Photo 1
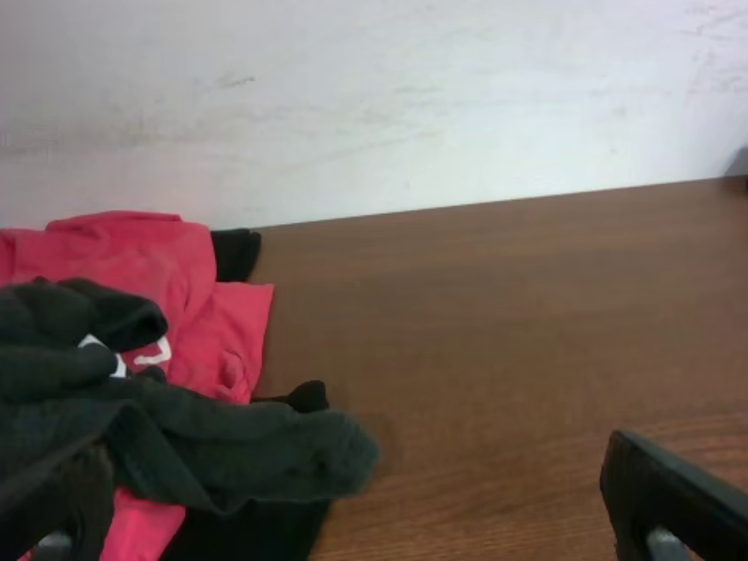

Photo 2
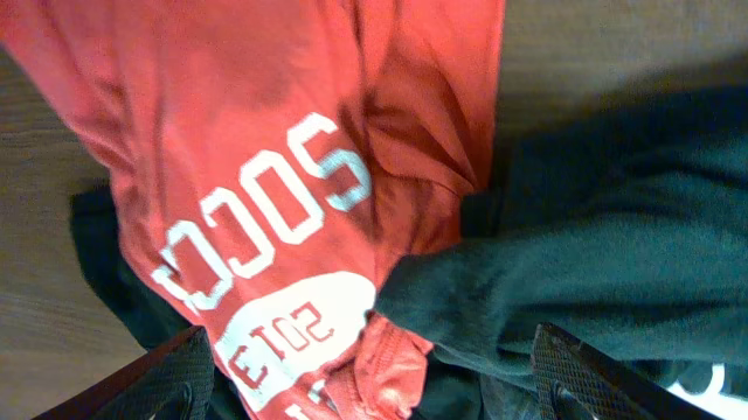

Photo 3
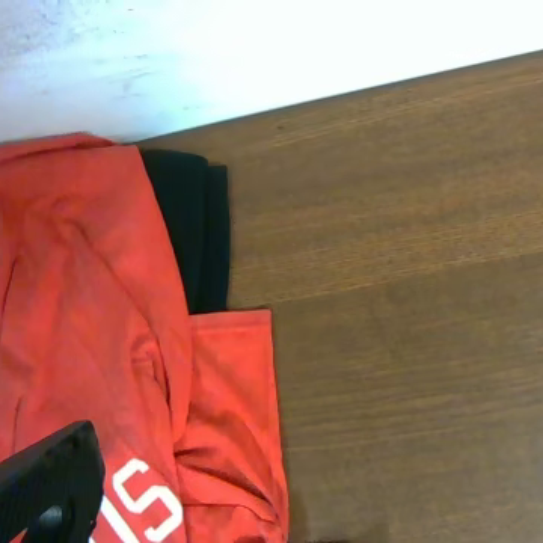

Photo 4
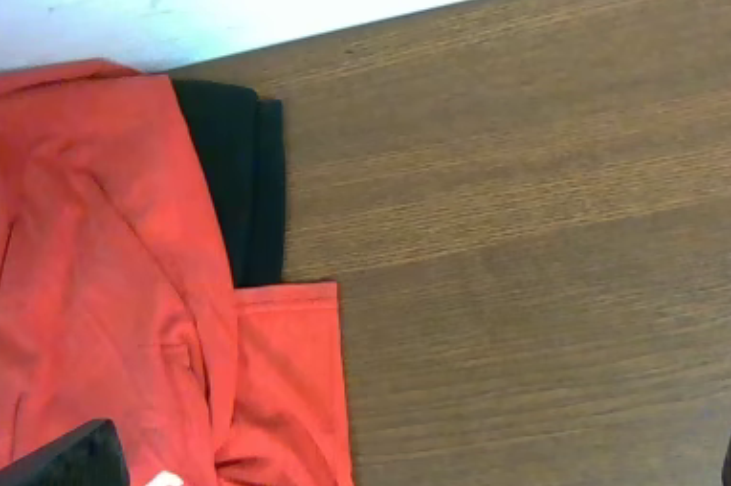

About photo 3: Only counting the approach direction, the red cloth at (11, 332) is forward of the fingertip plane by 0.212 m.
